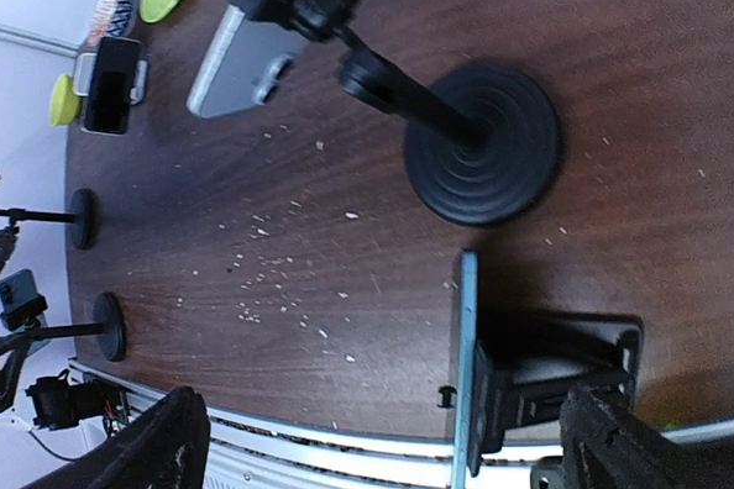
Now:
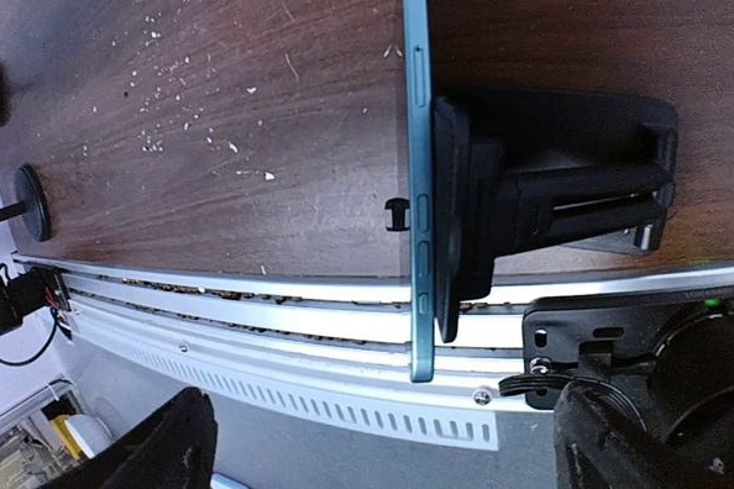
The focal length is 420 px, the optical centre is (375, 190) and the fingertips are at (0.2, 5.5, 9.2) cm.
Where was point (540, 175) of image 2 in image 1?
[537, 384]
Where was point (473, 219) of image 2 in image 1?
[493, 410]
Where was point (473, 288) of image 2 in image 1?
[492, 447]
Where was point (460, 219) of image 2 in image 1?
[486, 411]
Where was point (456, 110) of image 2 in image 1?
[488, 356]
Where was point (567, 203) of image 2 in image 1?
[554, 398]
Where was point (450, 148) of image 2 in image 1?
[482, 373]
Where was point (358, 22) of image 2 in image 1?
[428, 261]
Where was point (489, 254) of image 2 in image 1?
[501, 428]
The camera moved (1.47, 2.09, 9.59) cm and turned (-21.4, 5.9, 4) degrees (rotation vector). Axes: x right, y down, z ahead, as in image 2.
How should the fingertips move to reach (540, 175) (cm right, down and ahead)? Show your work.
Match in image 1: (537, 384)
Lens distortion: too large to triangulate
Depth ≈ 12.0 cm
Right of the camera ≈ 5.0 cm
Down from the camera ≈ -0.4 cm
From the fingertips = (right, down, depth) - fingertips = (5.0, -0.4, 12.0) - (0.2, 5.5, 9.2) = (4.8, -5.9, 2.8) cm
Would closing now pinch that exact spot? no
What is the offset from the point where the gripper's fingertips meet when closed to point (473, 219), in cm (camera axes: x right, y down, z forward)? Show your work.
Match in image 1: (493, 410)
Lens distortion: too large to triangulate
Depth ≈ 11.2 cm
Right of the camera = (x - centre x) × depth / focal length = (473 - 375) × 11.2 / 420 = 2.6 cm
Down from the camera = (y - centre y) × depth / focal length = (219 - 190) × 11.2 / 420 = 0.8 cm
From the fingertips = (right, down, depth) - fingertips = (2.6, 0.8, 11.2) - (0.2, 5.5, 9.2) = (2.4, -4.7, 2.0) cm
Would closing now pinch that exact spot? no
